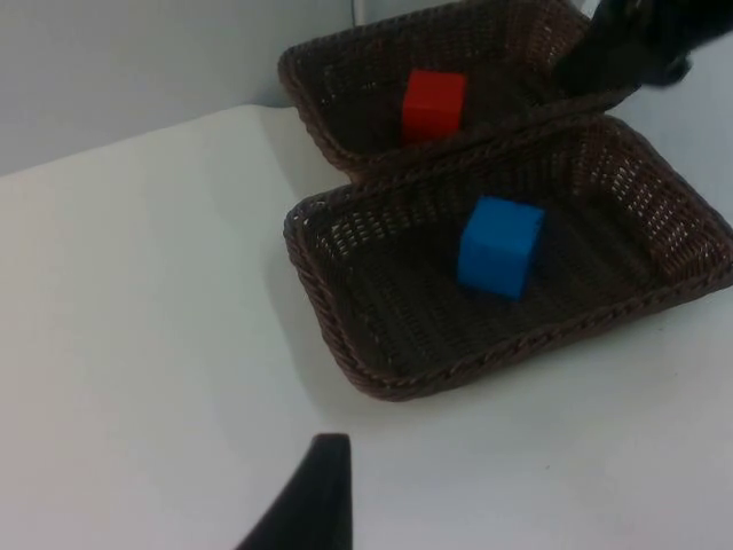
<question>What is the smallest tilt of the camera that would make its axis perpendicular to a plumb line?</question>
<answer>49°</answer>
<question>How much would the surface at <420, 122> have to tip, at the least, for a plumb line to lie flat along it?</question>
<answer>1°</answer>
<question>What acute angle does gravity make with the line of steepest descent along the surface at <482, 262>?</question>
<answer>1°</answer>
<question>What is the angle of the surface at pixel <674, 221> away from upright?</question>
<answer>17°</answer>
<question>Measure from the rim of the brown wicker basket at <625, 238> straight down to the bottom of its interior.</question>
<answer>52 mm</answer>
